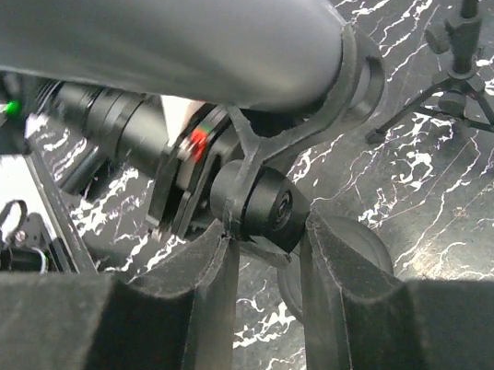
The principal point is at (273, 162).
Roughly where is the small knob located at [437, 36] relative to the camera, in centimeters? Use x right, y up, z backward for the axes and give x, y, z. (11.4, 8.8, -25.0)
